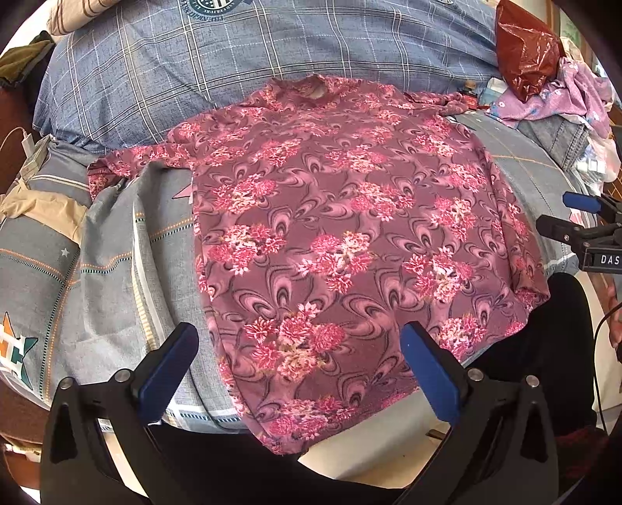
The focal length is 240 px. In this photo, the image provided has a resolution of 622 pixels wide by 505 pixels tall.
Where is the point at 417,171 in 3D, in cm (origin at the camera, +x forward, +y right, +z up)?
(26.2, 14.5, 10.4)

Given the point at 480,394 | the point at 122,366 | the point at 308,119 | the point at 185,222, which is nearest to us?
the point at 480,394

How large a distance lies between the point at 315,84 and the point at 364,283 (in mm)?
413

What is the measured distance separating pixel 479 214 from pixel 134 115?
24.47 inches

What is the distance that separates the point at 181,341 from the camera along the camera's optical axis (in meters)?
0.086

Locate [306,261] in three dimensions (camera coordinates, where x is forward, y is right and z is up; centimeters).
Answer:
(21.1, 0.5, -0.6)

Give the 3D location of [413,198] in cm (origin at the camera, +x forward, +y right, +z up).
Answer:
(23.9, 12.3, 6.2)

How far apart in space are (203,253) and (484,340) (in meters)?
0.296

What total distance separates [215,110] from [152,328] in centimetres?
39.6

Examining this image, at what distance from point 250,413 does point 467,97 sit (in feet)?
2.635

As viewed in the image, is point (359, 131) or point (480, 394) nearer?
point (480, 394)

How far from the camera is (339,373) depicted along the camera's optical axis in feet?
0.562

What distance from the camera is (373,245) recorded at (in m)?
0.212

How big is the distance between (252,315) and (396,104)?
0.477 metres

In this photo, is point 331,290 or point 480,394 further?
point 331,290

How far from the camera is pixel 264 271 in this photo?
0.208m

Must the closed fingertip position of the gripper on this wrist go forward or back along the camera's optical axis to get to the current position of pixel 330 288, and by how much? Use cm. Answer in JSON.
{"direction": "forward", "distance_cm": 7.0}

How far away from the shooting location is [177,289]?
0.209 m

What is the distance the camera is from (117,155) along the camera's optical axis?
0.363 meters

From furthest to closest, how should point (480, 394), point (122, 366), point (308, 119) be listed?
point (308, 119)
point (122, 366)
point (480, 394)

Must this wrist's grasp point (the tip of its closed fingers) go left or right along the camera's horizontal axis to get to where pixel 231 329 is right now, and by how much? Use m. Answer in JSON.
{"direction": "left", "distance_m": 0.057}

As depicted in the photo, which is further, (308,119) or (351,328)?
(308,119)

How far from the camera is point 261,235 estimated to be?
0.742ft

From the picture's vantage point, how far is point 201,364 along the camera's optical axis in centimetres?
17.8

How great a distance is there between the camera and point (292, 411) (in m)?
0.164

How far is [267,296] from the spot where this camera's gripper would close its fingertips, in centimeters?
7.3

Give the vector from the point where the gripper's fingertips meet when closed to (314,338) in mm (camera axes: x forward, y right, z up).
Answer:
(52, 10, -32)
